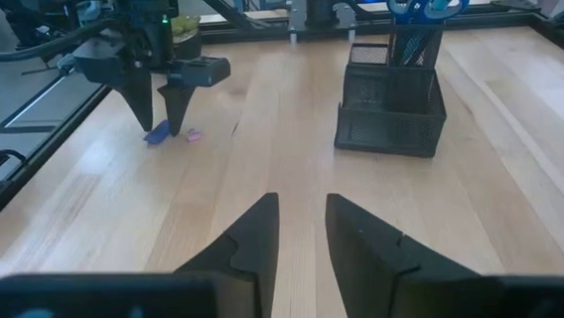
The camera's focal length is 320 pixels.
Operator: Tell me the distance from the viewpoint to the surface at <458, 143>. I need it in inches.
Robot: about 13.9in
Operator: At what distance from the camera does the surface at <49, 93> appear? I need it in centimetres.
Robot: about 223.7cm
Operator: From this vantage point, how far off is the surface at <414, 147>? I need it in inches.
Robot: about 13.2in
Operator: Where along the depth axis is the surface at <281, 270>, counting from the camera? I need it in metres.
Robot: about 0.253m
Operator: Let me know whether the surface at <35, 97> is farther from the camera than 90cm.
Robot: yes
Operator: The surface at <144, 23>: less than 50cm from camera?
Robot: yes
